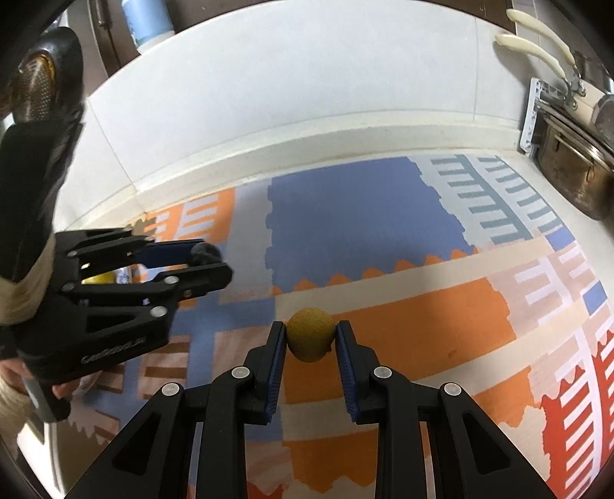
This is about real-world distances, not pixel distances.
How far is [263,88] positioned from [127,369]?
1.167ft

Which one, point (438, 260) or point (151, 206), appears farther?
point (151, 206)

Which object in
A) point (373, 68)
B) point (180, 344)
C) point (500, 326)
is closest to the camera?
point (500, 326)

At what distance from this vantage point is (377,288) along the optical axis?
179 mm

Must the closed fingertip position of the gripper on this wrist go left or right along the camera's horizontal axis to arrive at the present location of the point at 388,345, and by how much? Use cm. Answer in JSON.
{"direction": "right", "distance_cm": 5.2}

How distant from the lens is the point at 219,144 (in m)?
0.289

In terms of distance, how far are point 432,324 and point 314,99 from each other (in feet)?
0.962

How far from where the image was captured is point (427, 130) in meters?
0.282

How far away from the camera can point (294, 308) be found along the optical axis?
0.592ft

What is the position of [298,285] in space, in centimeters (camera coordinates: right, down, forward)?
(-1.0, 1.7, 19.4)

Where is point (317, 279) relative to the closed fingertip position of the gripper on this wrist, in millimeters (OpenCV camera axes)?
(5, -24, 64)

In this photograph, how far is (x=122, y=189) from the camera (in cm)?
30.3

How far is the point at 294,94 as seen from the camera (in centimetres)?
24.9

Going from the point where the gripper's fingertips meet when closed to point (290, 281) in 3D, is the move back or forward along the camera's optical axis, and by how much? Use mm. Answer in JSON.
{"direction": "forward", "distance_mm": 68}

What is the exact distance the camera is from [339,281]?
189 mm

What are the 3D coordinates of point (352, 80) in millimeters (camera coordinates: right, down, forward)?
(55, -241, 236)

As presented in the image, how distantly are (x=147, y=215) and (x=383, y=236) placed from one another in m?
0.373

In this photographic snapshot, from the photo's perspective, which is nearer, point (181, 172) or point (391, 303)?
point (391, 303)

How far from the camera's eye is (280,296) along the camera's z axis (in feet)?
0.622

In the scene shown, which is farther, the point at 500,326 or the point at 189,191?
the point at 189,191

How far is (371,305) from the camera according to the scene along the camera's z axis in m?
0.171

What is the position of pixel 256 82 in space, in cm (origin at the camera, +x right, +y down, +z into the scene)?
(-6.8, -23.0, 22.9)

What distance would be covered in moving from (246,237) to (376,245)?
0.131 metres

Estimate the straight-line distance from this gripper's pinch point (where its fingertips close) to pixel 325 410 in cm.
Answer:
5.7

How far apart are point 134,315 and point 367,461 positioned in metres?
0.150

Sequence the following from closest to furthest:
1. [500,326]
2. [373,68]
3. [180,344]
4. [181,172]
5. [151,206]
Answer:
[500,326]
[180,344]
[373,68]
[181,172]
[151,206]

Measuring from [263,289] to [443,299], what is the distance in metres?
0.147
